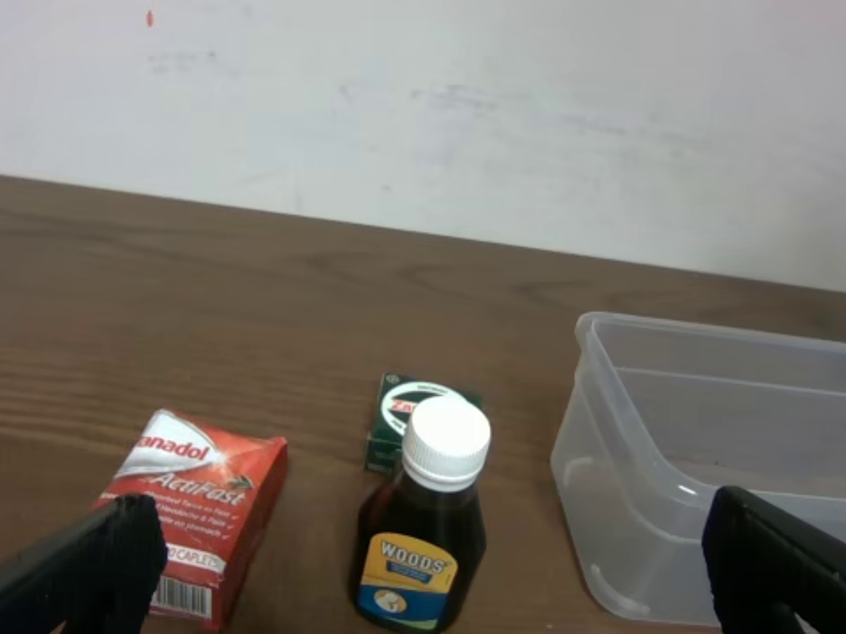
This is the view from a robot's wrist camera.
What advance is still needed to bring the fingertips level with the dark green ointment box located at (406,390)?
Answer:
0.219 meters.
Which way, and how far, should the hand shift sideways to be centered on the dark green ointment box?
Answer:
Left by 0.009 meters.
